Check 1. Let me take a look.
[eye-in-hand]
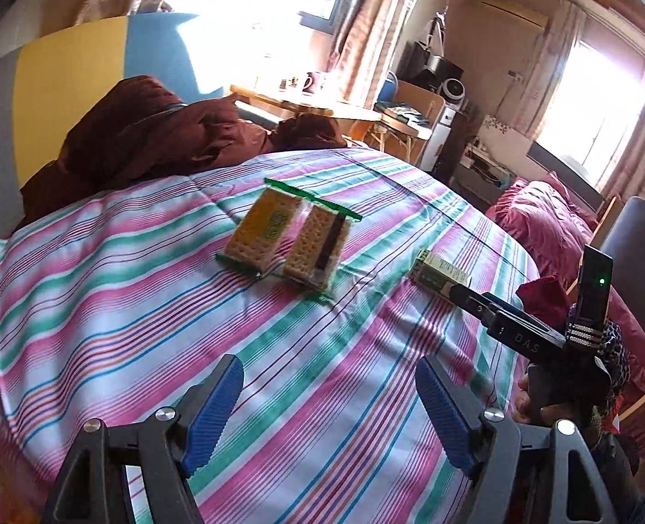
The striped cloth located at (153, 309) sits 204 millimetres from the camera.
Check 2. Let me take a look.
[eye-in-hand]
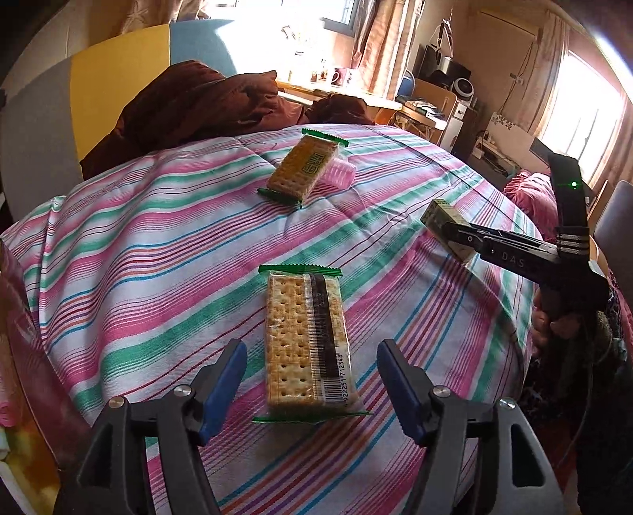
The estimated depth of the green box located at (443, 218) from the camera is 224 millimetres.
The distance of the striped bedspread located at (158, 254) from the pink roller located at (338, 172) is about 213 millimetres.
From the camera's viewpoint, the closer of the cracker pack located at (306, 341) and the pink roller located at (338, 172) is the cracker pack.
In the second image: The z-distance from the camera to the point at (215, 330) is 144 millimetres.
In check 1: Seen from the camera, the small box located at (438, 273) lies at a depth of 299 millimetres.
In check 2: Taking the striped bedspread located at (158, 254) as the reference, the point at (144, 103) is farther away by 98 millimetres.
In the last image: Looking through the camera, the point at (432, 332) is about 168 millimetres away.
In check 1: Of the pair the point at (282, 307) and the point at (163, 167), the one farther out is the point at (163, 167).
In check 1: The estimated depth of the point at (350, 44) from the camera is 1251 millimetres.
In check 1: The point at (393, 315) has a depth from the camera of 267 millimetres.
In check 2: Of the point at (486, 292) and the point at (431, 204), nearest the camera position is the point at (486, 292).
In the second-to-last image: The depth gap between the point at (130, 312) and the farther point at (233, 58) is 687 millimetres.
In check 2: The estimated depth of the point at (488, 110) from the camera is 1636 millimetres.
